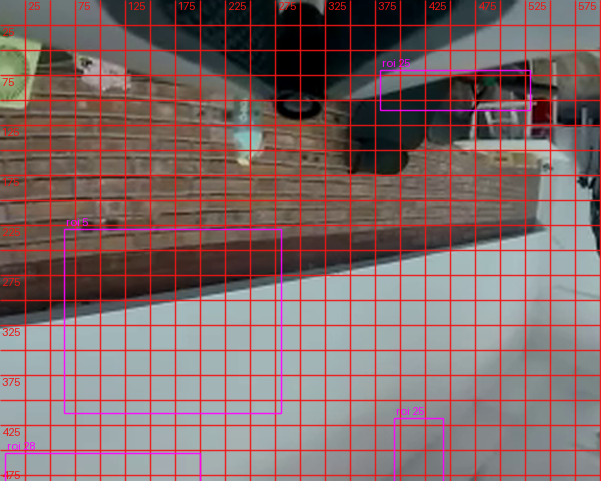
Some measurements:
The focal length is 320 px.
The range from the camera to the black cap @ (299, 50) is 0.10 meters.
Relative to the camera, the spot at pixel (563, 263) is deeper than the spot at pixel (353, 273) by 2.11 meters.
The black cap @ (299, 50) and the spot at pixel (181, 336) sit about 1.01 meters from each other.
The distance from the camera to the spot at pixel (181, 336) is 0.97 meters.
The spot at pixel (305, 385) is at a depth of 1.35 meters.
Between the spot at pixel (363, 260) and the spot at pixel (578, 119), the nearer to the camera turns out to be the spot at pixel (363, 260).
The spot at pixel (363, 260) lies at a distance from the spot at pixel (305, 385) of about 0.68 meters.
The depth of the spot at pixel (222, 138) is 1.10 meters.
